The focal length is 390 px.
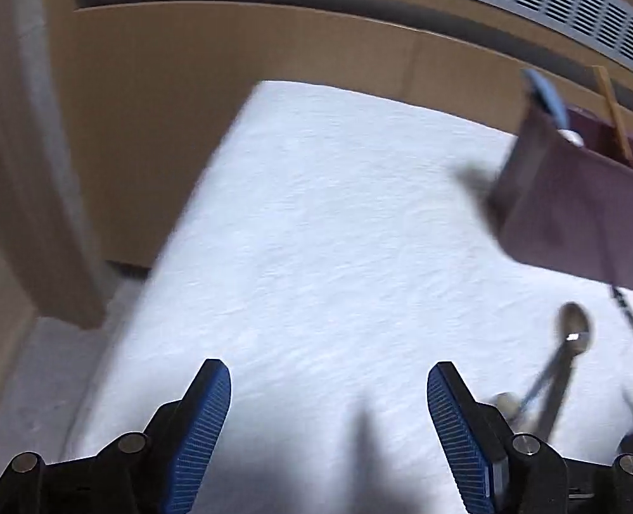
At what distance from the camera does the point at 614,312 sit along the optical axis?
0.799ft

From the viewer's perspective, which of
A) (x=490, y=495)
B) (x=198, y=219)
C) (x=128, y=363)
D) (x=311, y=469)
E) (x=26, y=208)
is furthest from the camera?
(x=26, y=208)

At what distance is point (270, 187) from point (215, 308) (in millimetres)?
111

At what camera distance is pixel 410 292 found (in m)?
0.231

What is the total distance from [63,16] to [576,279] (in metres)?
0.665

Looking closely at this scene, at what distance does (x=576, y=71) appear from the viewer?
35.7 cm

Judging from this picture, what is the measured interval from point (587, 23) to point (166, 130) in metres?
0.563

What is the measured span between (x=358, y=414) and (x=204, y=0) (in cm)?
44.8

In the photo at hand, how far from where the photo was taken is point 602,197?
20.8cm

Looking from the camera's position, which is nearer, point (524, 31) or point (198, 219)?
point (198, 219)

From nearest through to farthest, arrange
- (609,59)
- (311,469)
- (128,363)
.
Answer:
(311,469) < (128,363) < (609,59)

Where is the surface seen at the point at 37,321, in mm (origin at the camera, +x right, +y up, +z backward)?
(-629, -141, -705)

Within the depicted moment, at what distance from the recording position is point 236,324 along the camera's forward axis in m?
0.201

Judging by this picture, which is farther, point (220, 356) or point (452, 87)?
point (452, 87)

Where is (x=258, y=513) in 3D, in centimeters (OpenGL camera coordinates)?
(-2.5, -10.9, -13.8)

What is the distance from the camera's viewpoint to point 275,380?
0.601ft

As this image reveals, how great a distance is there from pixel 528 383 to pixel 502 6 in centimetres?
37.7

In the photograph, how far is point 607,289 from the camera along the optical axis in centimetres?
26.0

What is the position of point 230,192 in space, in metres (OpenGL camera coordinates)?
(-0.061, 0.047, -0.273)

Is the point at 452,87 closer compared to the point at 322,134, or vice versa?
the point at 322,134

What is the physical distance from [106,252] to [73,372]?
25.7 cm

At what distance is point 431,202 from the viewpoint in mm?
296

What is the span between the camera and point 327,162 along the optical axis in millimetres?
313
